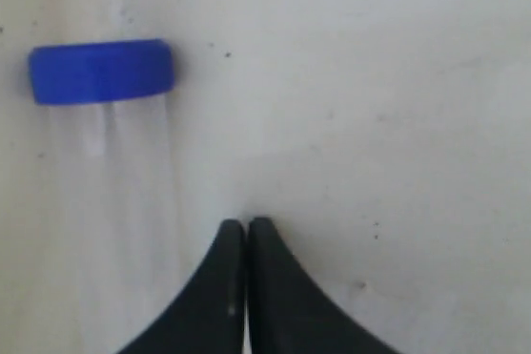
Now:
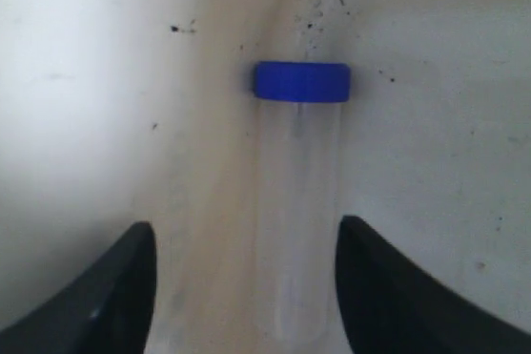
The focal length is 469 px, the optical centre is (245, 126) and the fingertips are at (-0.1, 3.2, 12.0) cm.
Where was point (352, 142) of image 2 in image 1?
[189, 143]
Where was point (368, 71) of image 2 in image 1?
[196, 45]
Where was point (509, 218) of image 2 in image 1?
[388, 223]
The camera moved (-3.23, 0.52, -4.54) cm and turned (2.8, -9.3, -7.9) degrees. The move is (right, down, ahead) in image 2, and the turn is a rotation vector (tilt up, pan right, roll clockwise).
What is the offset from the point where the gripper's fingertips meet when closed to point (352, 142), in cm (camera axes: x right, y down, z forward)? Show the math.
In image 1: (189, 143)
Lens distortion: small
Without the rotation = (189, 143) rotated by (-2.8, 9.3, 7.9) degrees = (262, 163)
Disparity in x = 262 - 352 = -90 px
Pixels from centre = 262 - 245 = 17 px
Depth = (focal length * move right - pixels from centre * move ahead) / disparity = (469 * (-3.23) - 17 * (-4.54)) / (-90) = (-1514.87 - (-77.18)) / (-90) = -1437.69 / (-90) = 16.0 cm
Right of the camera = (x - centre x) * depth / focal length = (352 - 245) * 16.0 / 469 = 3.7 cm
Down from the camera = (y - centre y) * depth / focal length = (142 - 126) * 16.0 / 469 = 0.5 cm
From the fingertips = (right, down, depth) - fingertips = (3.7, 0.5, 16.0) - (-0.1, 3.2, 12.0) = (3.8, -2.7, 4.0) cm
Would closing now pinch that exact spot? no
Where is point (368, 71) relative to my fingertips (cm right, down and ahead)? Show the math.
In image 1: (196, 45)
Lens distortion: small
Without the rotation = (196, 45) rotated by (-2.8, 9.3, 7.9) degrees = (282, 68)
Disparity in x = 282 - 368 = -86 px
Pixels from centre = 282 - 245 = 37 px
Depth = (focal length * move right - pixels from centre * move ahead) / disparity = (469 * (-3.23) - 37 * (-4.54)) / (-86) = (-1514.87 - (-167.98)) / (-86) = -1346.89 / (-86) = 15.7 cm
Right of the camera = (x - centre x) * depth / focal length = (368 - 245) * 15.7 / 469 = 4.1 cm
Down from the camera = (y - centre y) * depth / focal length = (71 - 126) * 15.7 / 469 = -1.8 cm
From the fingertips = (right, down, depth) - fingertips = (4.1, -1.8, 15.7) - (-0.1, 3.2, 12.0) = (4.2, -5.0, 3.7) cm
Would closing now pinch that exact spot? no
